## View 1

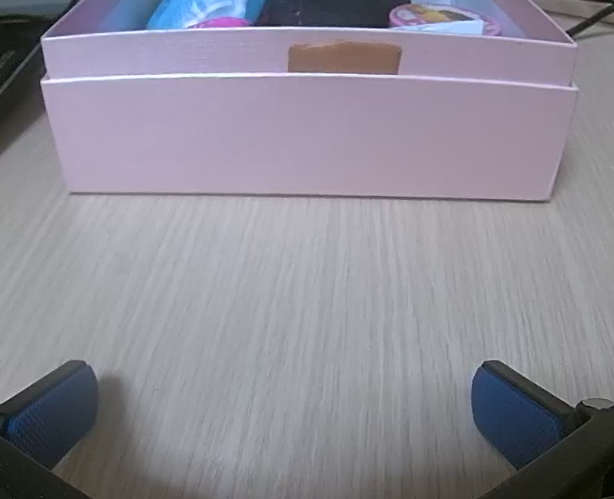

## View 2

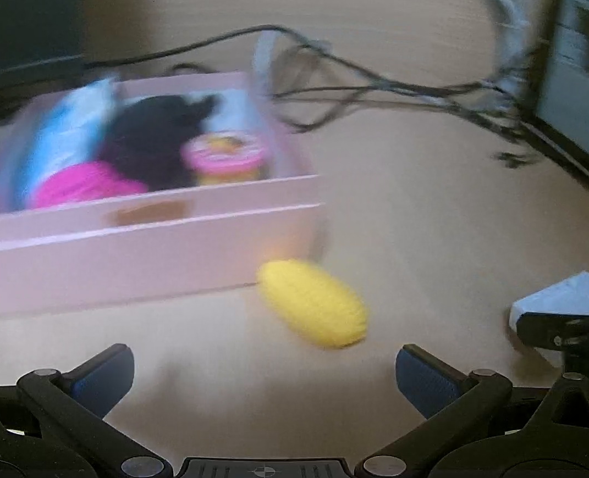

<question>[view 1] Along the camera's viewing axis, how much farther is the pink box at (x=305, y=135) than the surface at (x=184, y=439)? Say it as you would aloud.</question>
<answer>Six centimetres</answer>
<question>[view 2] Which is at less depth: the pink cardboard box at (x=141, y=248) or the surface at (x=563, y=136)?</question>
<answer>The pink cardboard box at (x=141, y=248)</answer>
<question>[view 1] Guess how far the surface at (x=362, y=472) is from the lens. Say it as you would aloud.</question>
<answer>Thirteen centimetres</answer>
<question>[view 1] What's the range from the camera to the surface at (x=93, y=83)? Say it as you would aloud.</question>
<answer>Eighteen centimetres</answer>
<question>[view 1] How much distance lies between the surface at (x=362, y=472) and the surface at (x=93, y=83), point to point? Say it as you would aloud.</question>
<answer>Fifteen centimetres</answer>
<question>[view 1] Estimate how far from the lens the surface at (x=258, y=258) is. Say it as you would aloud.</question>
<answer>Nineteen centimetres</answer>
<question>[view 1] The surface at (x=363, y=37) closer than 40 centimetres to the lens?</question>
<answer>Yep</answer>
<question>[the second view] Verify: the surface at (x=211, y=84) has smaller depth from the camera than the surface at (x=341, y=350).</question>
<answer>Nope</answer>
